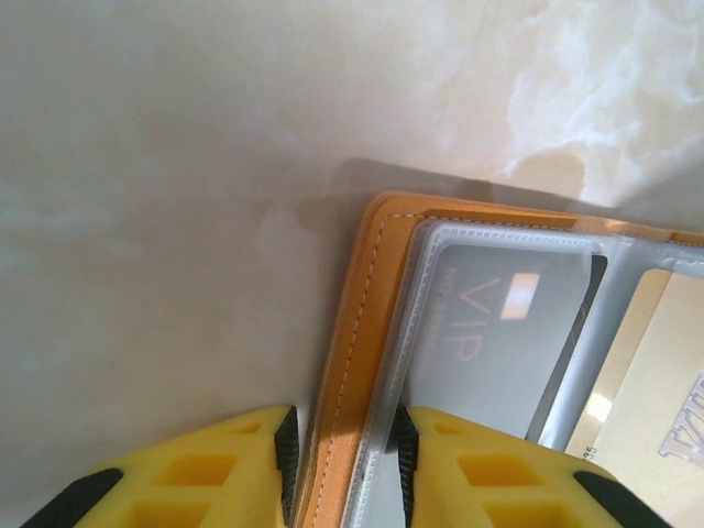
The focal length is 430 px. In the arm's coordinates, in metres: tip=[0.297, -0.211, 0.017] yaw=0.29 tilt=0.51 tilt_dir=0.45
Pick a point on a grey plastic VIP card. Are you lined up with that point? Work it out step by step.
Grey plastic VIP card: pixel (495, 330)
Spot straight below the gripper: (348, 425)
Gap right in the image ≈ 0.036 m
Gap up in the image ≈ 0.015 m
Image right, in the arm's axes = (cos(yaw), sin(yaw)) = (cos(0.29), sin(0.29)) = (0.958, 0.286)
Image up, in the arm's axes = (-sin(yaw), cos(yaw)) = (-0.286, 0.958)
Move = gap right × image right + gap up × image up = 0.036 × (0.958, 0.286) + 0.015 × (-0.286, 0.958) = (0.030, 0.025) m
Goal = tip + move = (0.297, -0.211) + (0.030, 0.025) = (0.327, -0.186) m
Distance to move = √(0.030² + 0.025²) = 0.039 m
Lined up (within 0.02 m)? 0.039 ≥ 0.02, so no
